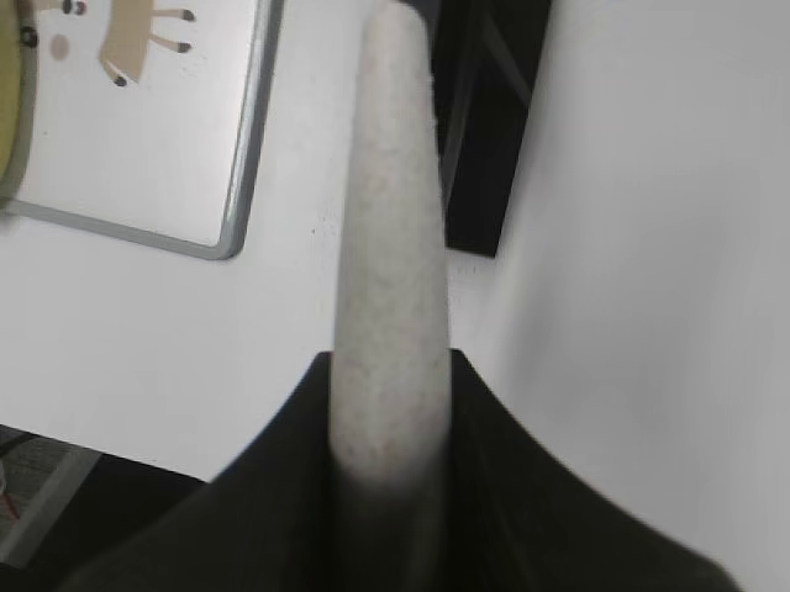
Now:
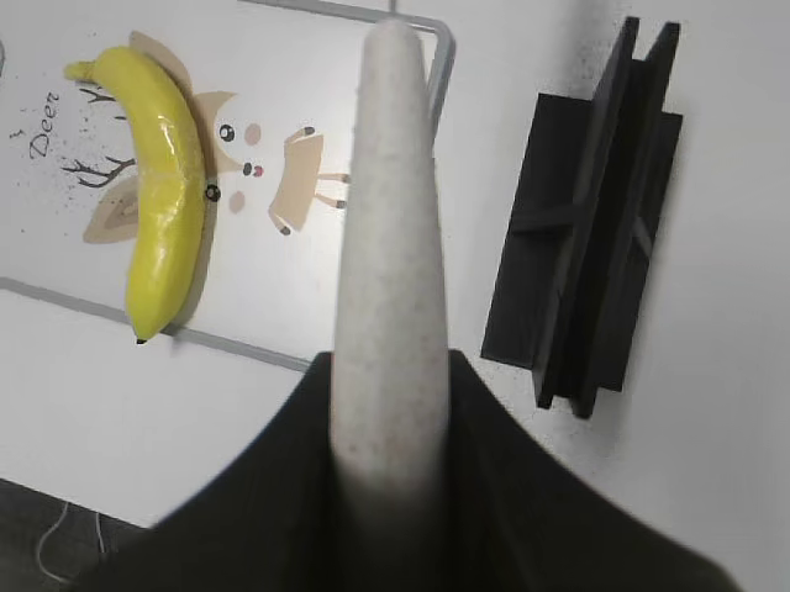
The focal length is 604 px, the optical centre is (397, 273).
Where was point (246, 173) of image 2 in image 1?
[66, 11]
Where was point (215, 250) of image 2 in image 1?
[39, 107]
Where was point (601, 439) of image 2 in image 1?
[475, 303]
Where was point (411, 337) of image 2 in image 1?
moved
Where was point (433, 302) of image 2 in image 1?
moved
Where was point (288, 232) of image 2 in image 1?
[123, 83]
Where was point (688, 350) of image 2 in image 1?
[563, 206]
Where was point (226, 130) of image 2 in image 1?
out of view
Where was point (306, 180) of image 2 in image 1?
[139, 18]
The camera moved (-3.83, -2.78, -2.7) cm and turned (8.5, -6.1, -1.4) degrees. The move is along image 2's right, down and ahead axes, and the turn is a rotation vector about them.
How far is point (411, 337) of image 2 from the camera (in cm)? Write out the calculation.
Same point in image 1: it moved, so can't triangulate
Depth ≈ 9.0 cm
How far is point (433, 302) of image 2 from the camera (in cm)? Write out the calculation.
Same point in image 1: it moved, so can't triangulate
Depth ≈ 9.4 cm
